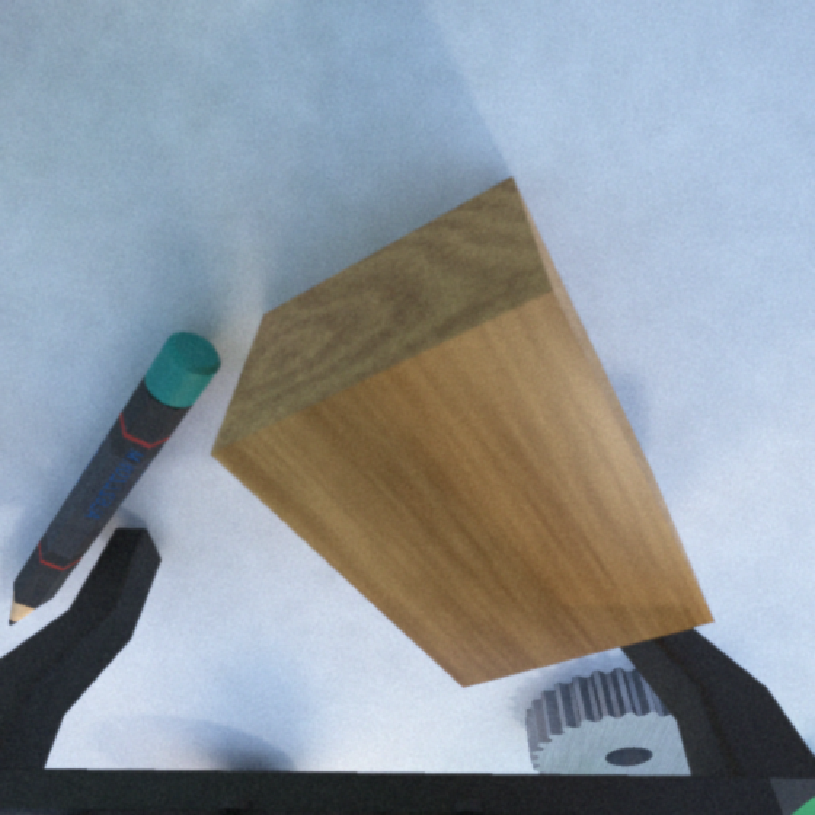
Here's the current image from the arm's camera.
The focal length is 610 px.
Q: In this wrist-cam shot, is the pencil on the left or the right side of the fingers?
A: left
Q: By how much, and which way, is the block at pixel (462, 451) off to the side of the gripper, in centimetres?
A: 1.4 centimetres to the right
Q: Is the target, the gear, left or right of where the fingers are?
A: right
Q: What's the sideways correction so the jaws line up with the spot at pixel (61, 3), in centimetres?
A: 3.5 centimetres to the left
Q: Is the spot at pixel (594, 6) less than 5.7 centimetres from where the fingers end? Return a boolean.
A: false
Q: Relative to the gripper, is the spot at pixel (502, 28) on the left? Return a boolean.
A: false
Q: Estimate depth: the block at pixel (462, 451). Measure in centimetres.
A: 7.5 centimetres
